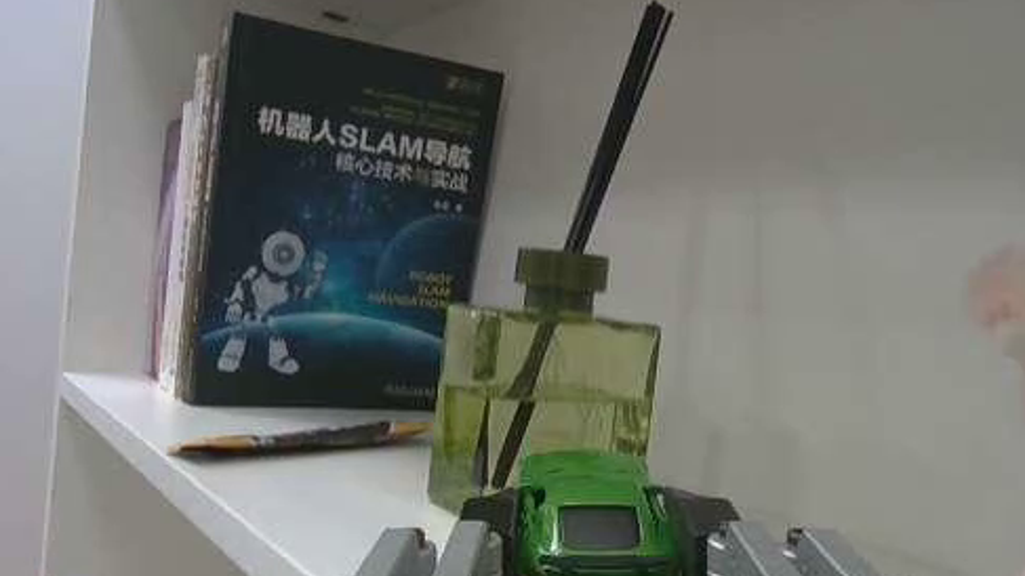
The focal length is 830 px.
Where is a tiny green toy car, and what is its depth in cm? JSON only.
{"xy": [598, 522], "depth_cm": 19.3}
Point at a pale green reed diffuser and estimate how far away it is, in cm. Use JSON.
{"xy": [546, 373], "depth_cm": 34.8}
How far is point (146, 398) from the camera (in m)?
0.559
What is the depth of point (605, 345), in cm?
36.3
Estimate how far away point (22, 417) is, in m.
1.795
